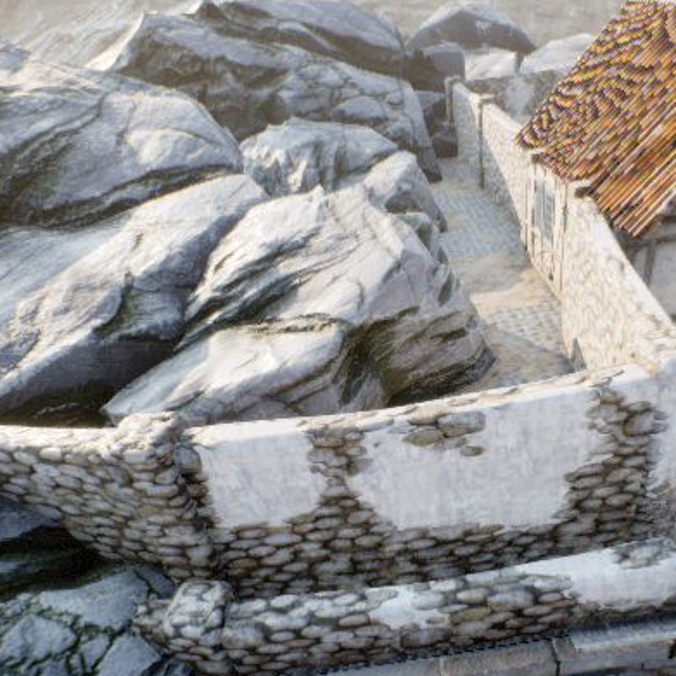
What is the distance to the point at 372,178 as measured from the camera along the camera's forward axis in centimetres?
1781

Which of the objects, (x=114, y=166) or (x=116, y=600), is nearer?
(x=116, y=600)

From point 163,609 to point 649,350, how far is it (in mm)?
6557

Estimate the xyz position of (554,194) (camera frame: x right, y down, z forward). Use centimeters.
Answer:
(515, -336, 1293)

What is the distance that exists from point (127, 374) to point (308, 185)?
956 centimetres

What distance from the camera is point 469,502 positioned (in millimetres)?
6618

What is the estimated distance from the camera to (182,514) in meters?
6.43

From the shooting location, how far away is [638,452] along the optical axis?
6.22 m

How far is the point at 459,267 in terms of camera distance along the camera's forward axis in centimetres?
1619

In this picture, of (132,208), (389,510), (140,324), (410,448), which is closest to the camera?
(410,448)

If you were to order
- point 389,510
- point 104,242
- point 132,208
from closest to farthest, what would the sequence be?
point 389,510 < point 104,242 < point 132,208

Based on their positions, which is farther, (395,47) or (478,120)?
(395,47)

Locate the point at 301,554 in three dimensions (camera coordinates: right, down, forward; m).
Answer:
(-0.45, 2.81, 7.03)

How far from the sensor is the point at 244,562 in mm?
7081

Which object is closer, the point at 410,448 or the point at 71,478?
the point at 410,448

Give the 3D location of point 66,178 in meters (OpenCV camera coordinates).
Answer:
(-6.74, -3.93, 15.11)

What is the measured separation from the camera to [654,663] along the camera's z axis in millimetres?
6542

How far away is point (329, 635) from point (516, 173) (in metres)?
14.8

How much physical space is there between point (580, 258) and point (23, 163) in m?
13.3

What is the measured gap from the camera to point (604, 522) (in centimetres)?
685

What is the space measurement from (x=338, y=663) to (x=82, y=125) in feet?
51.3

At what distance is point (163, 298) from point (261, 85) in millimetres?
15318

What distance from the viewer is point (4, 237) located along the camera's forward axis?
1321cm
